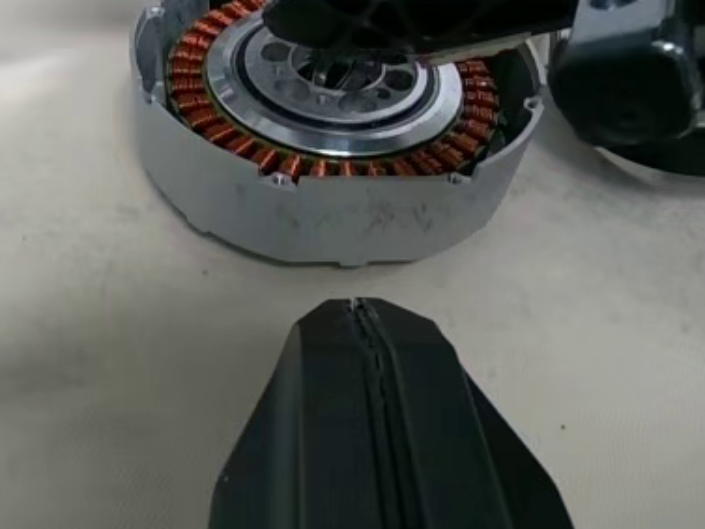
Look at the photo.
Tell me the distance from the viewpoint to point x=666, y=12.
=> I'd estimate 7.5 cm.
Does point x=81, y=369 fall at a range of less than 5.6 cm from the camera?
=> No.
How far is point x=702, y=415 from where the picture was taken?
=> Depth: 15.3 cm.
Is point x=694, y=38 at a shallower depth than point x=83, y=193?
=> Yes.
